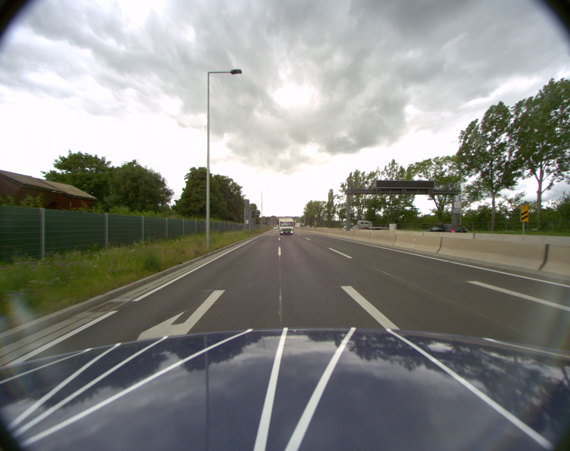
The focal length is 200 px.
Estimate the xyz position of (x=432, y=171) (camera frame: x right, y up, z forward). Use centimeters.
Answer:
(2540, 980, 3475)

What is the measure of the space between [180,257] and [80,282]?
13.2 feet

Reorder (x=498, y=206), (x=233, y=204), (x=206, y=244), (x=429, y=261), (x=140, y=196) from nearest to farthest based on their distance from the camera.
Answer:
(x=429, y=261)
(x=206, y=244)
(x=140, y=196)
(x=498, y=206)
(x=233, y=204)

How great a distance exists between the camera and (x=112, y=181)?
68.7 ft

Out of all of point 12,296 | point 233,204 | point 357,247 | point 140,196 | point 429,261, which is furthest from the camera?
point 233,204

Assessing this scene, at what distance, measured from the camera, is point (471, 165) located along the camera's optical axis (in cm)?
3075

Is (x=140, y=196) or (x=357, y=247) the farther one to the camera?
(x=140, y=196)

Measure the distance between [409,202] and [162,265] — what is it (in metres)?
52.5

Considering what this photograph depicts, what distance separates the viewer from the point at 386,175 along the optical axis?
52.6 metres

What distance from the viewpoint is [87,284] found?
5139 millimetres

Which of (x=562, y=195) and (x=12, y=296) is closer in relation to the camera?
(x=12, y=296)

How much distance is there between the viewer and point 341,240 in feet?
66.4

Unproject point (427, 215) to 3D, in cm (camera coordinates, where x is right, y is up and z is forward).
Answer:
(3416, 289, 4840)

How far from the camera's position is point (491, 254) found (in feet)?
22.4

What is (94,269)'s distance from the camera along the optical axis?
5.90m

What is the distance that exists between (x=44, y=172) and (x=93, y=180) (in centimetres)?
708

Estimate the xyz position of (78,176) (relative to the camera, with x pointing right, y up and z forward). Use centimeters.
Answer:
(-2273, 563, 2189)

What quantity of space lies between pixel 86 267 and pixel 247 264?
522cm

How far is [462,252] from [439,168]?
35.3m

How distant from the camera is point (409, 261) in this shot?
340 inches

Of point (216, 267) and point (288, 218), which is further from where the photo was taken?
point (288, 218)

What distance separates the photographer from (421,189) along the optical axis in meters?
25.2

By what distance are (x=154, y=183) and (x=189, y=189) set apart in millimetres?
17066
